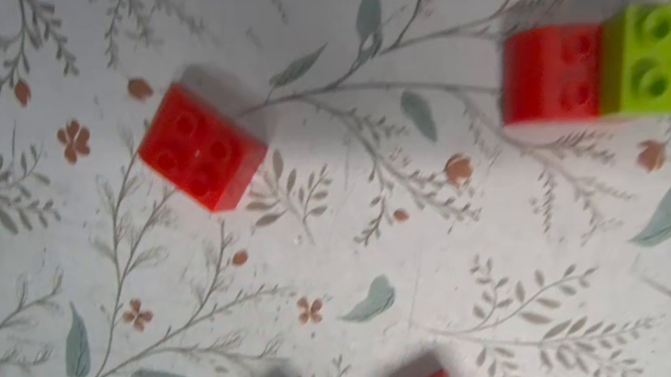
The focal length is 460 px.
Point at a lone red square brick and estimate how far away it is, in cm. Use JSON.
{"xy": [203, 148], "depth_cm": 18.5}
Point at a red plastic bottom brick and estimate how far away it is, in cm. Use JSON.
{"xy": [551, 75], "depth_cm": 16.9}
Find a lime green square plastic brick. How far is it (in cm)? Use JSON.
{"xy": [668, 59], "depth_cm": 14.7}
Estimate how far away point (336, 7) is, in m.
0.193
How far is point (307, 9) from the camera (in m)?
0.195
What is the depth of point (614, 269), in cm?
19.5
